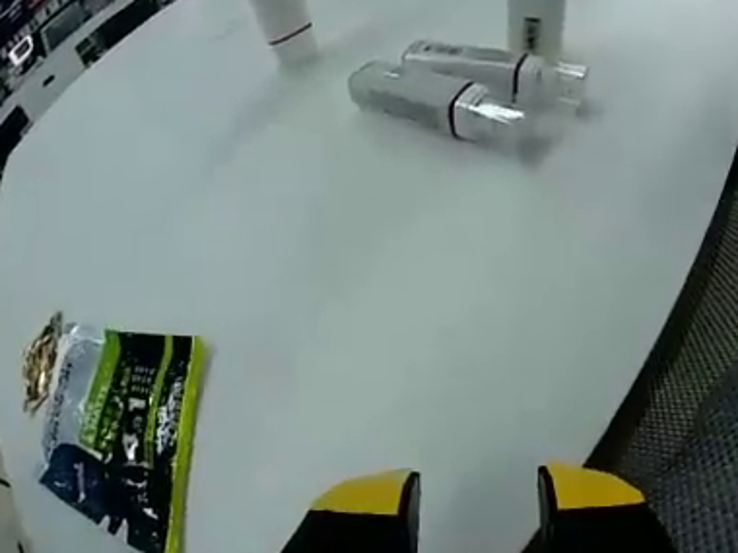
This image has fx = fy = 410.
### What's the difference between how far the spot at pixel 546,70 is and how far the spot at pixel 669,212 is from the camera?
The spot at pixel 546,70 is 41 mm farther back.

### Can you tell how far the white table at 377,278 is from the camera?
It's about 189 mm away.

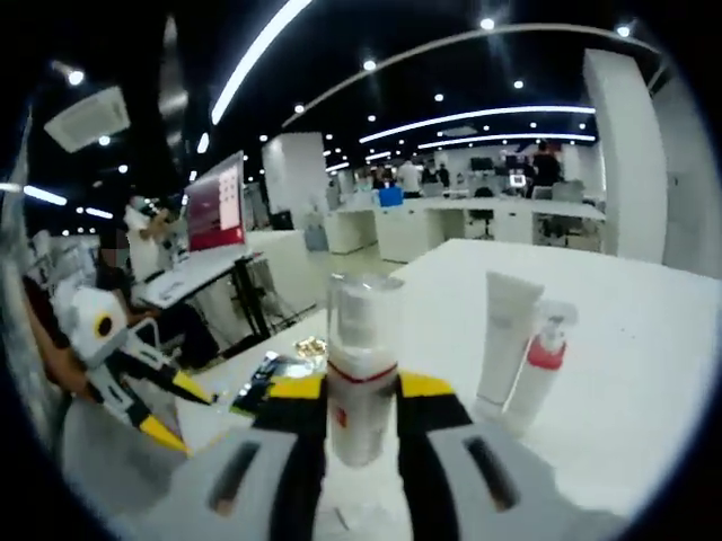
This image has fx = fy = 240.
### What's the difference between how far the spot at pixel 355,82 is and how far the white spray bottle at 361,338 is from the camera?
The spot at pixel 355,82 is 2741 mm farther back.

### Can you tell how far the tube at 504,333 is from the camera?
It's about 187 mm away.

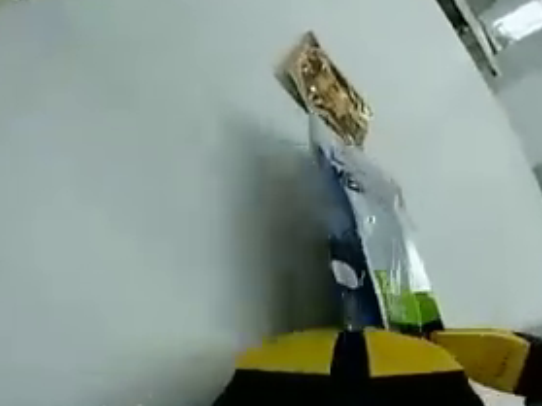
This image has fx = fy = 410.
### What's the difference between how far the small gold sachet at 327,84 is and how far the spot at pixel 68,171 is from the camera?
The small gold sachet at 327,84 is 118 mm farther back.

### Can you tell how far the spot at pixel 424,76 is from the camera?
It's about 402 mm away.

